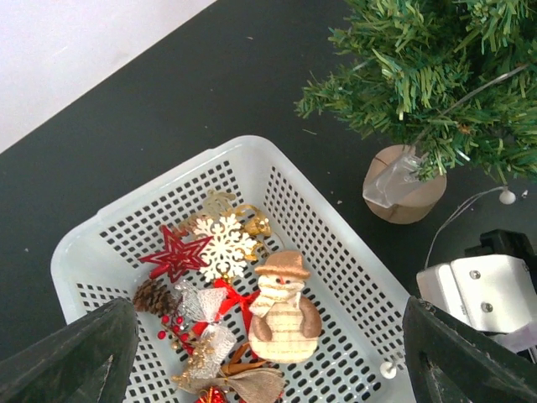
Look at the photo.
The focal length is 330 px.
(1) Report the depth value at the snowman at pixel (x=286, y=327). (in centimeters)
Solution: The camera is 36.4 centimeters from the snowman at pixel (x=286, y=327).
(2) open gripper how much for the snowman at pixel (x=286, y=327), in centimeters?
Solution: Just about 7.3 centimeters.
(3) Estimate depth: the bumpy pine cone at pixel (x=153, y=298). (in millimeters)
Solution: Its depth is about 373 millimeters.
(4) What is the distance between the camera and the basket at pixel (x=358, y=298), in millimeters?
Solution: I'd estimate 342 millimeters.
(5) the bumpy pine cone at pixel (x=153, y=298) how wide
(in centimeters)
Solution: roughly 4.3 centimeters
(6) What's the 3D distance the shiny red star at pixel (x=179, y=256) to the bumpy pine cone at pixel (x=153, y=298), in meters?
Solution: It comes to 0.055 meters.
